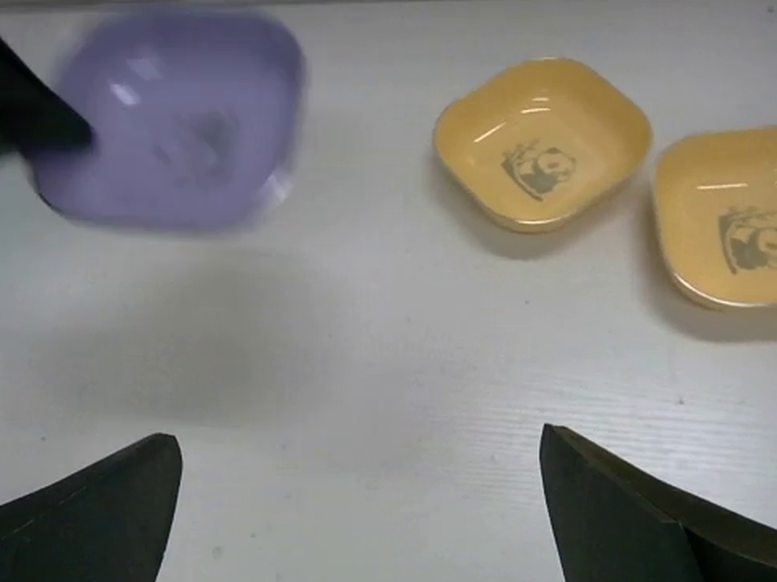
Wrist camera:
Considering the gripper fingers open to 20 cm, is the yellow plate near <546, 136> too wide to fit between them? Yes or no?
no
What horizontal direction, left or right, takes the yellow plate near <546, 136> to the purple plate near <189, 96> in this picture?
left
